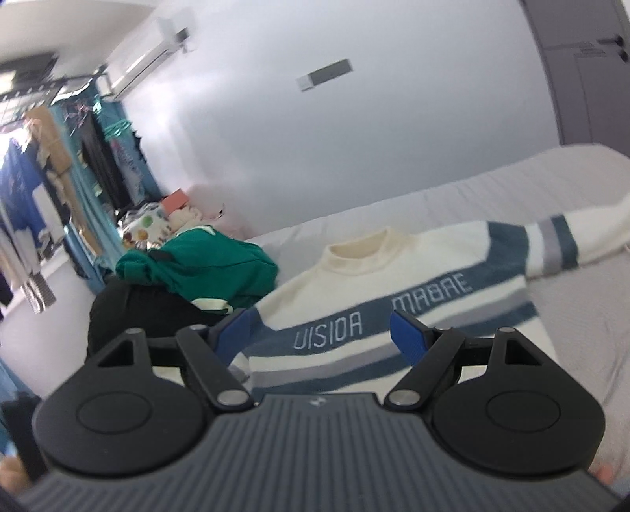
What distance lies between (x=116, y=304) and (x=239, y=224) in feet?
5.27

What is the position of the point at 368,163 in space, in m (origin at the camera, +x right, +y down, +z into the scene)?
(0.301, -0.514, 1.699)

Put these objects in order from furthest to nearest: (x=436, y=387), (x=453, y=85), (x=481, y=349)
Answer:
(x=453, y=85), (x=481, y=349), (x=436, y=387)

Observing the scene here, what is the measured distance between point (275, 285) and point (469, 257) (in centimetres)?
44.7

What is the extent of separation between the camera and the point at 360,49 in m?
1.40

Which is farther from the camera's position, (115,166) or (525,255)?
(115,166)

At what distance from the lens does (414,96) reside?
1.47m

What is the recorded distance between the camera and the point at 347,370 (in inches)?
15.06

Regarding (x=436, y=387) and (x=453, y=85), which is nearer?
(x=436, y=387)

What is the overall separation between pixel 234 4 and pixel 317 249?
1.78 metres

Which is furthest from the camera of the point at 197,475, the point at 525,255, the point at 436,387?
the point at 525,255

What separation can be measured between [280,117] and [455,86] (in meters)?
1.08

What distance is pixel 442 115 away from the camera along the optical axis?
1475mm

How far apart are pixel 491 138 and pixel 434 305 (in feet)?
5.10

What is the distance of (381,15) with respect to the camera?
1.27 m

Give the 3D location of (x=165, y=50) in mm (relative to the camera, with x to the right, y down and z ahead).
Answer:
(-1053, -1359, 1446)

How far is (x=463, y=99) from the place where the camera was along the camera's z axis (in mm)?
1400

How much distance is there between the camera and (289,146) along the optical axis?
5.764ft

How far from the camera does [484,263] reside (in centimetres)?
43.7

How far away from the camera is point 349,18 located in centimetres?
131.9

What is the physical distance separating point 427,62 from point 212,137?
4.854 feet

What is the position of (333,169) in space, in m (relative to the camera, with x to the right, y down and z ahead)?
(0.089, -0.492, 1.762)

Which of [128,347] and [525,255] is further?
[525,255]
